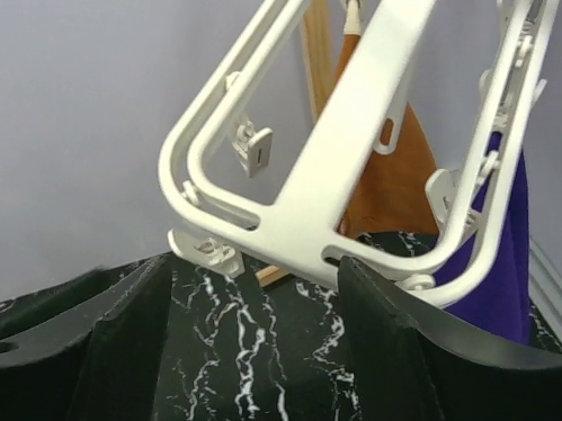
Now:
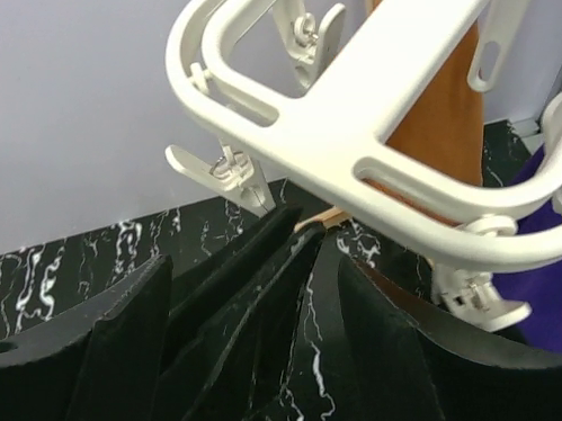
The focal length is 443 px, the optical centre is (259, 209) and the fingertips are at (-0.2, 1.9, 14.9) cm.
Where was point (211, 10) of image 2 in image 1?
[190, 137]
